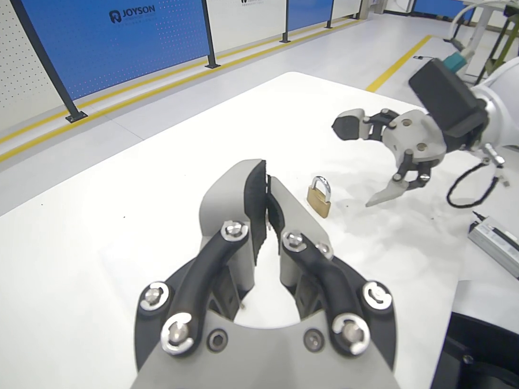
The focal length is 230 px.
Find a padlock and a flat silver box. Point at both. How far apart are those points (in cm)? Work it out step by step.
Padlock: at (318, 199), depth: about 33.9 cm
Flat silver box: at (499, 244), depth: about 87.6 cm
Offset in the image plane: about 89.4 cm
Depth offset = 87.6 - 33.9 = 53.7 cm
Total distance = sqrt(offset in the image plane^2 + depth offset^2) = sqrt(89.4^2 + 53.7^2) = 104.3 cm
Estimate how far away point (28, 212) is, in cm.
34.4
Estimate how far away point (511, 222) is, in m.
1.036
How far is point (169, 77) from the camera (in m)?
2.225
